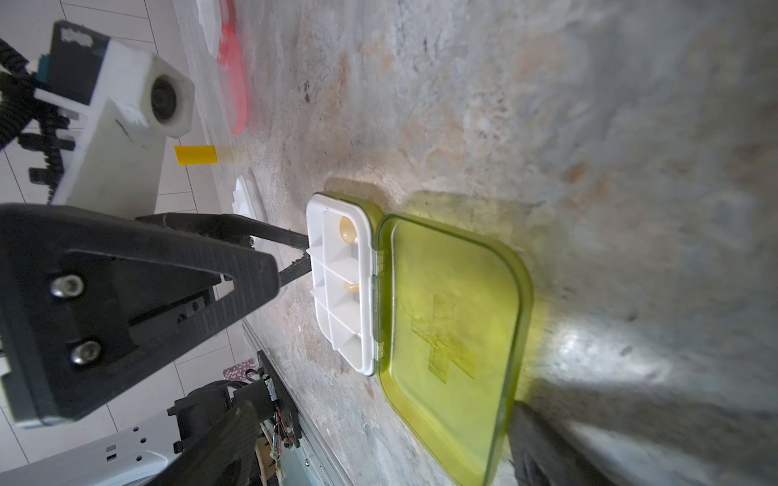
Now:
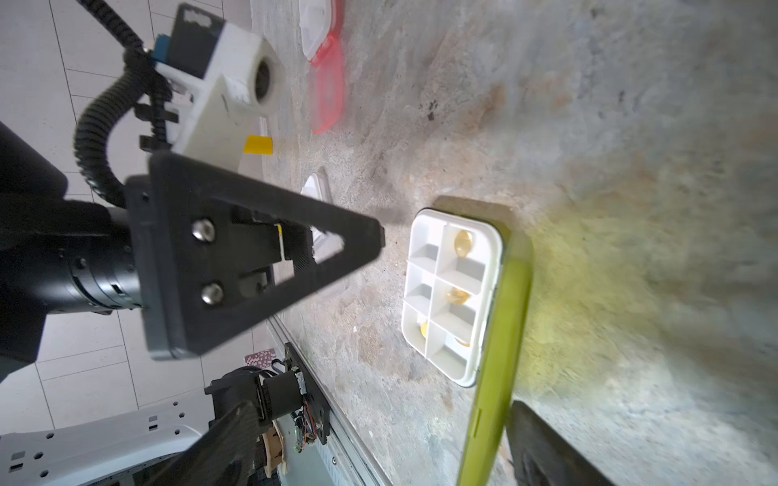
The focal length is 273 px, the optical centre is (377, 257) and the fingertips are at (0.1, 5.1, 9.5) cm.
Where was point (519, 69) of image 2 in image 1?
[354, 33]
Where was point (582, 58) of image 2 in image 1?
[393, 10]
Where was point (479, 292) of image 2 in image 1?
[358, 280]
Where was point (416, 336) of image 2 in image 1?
[327, 330]
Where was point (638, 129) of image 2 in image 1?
[442, 78]
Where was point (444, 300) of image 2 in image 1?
[343, 289]
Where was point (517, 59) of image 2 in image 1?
[351, 22]
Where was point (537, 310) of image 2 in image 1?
[407, 285]
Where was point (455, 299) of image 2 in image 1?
[352, 287]
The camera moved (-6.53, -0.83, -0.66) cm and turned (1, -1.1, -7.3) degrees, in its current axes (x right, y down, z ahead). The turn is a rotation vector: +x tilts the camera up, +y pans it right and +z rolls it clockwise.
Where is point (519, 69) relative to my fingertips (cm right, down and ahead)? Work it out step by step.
In image 1: (354, 33)
Lens distortion: small
With the camera's turn undone = (354, 33) rotated by (-1, 1.1, 7.3) degrees = (387, 40)
Disparity in x = 387 - 519 = -132 px
Pixels from centre = 387 - 377 = 10 px
Depth = (focal length * move right - pixels from centre * move ahead) / disparity = (273 * (-6.53) - 10 * (-0.66)) / (-132) = (-1782.69 - (-6.6)) / (-132) = -1776.09 / (-132) = 13.5 cm
Right of the camera: about 7.1 cm
Down from the camera: about -8.8 cm
Offset = (right, down, depth) - fingertips = (7.1, -8.8, 13.5) - (0.1, 5.1, 9.5) = (7.0, -13.9, 4.0) cm
Between the fingers? no
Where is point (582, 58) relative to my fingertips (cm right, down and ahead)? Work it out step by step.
In image 1: (393, 10)
Lens distortion: small
With the camera's turn undone = (393, 10) rotated by (-1, 1.1, 7.3) degrees = (429, 22)
Disparity in x = 429 - 582 = -153 px
Pixels from centre = 429 - 377 = 52 px
Depth = (focal length * move right - pixels from centre * move ahead) / disparity = (273 * (-6.53) - 52 * (-0.66)) / (-153) = (-1782.69 - (-34.32)) / (-153) = -1748.37 / (-153) = 11.4 cm
Right of the camera: about 8.6 cm
Down from the camera: about -7.8 cm
Offset = (right, down, depth) - fingertips = (8.6, -7.8, 11.4) - (0.1, 5.1, 9.5) = (8.5, -12.9, 1.9) cm
Between the fingers? no
